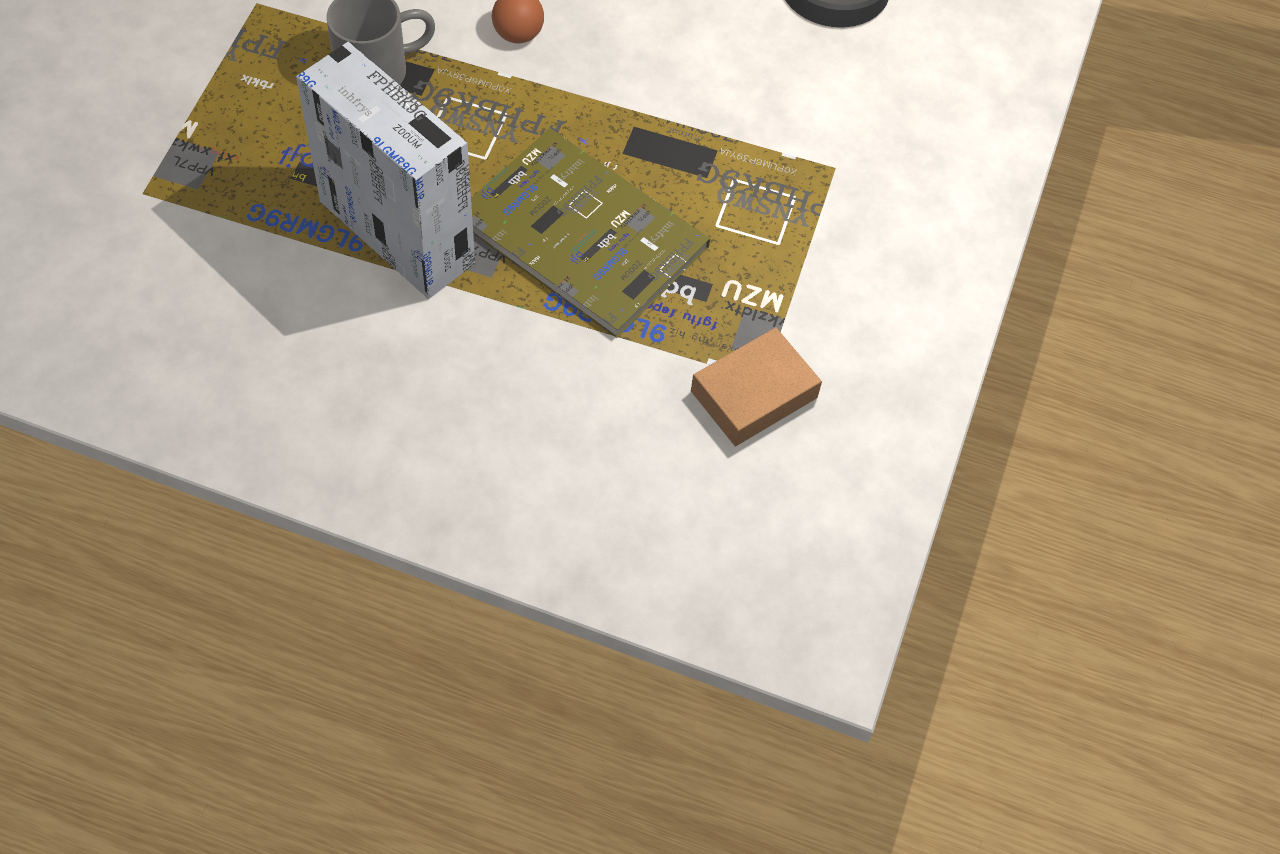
The camera sees the ball near (518,19) at a depth of 1.77 metres.
Checking the spot at (1218,92) against the spot at (356,194), the one with less depth is the spot at (356,194).
Of the spot at (1113,719) and the mug near (376,25), nearest the camera position is the mug near (376,25).
The segment joining the box near (755,386) and the mug near (376,25) has a length of 0.59 metres.
In this image, the depth of the box near (755,386) is roughly 1.58 metres.
